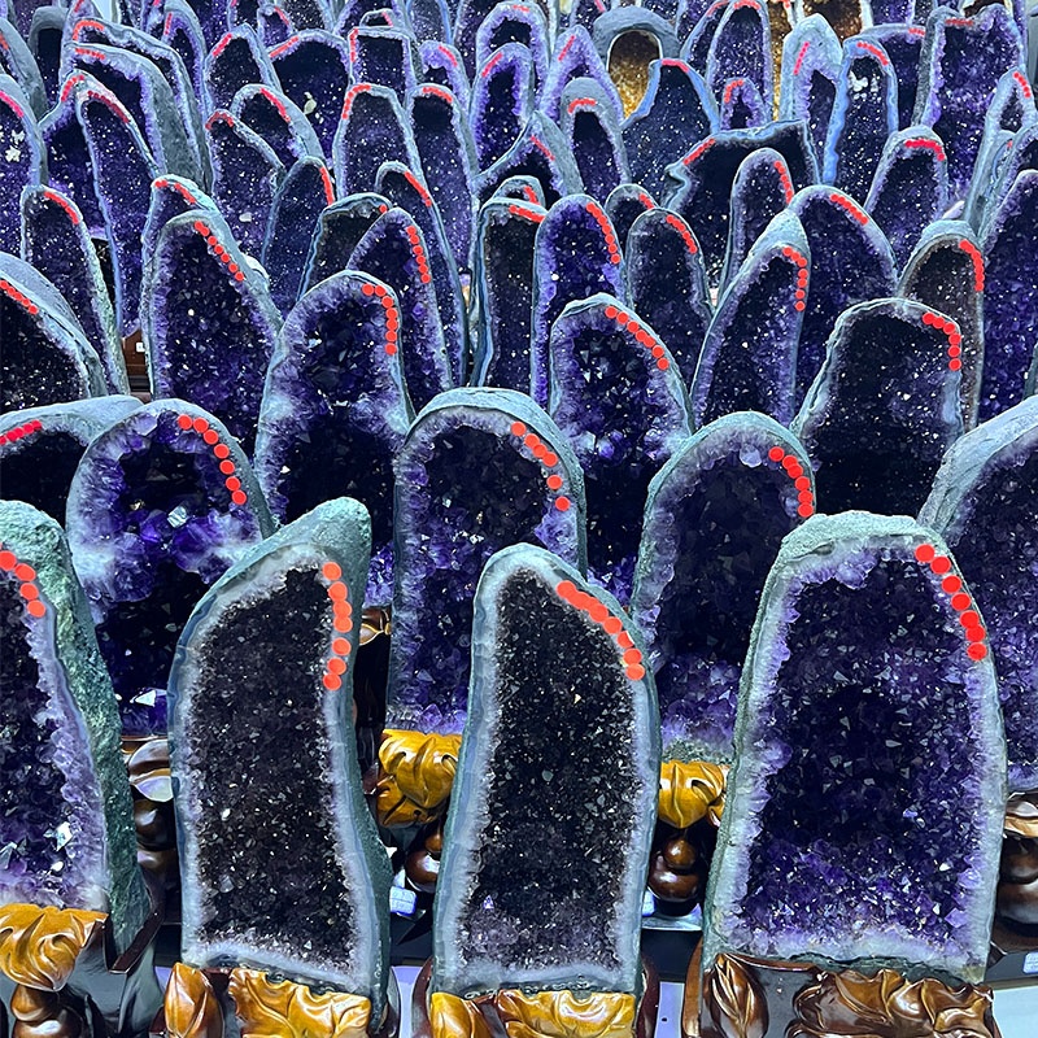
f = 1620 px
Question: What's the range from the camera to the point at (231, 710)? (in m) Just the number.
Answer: 1.45

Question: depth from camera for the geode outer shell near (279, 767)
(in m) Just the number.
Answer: 1.47

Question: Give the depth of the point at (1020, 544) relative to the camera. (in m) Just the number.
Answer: 1.61

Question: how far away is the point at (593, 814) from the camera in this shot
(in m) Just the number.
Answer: 1.47

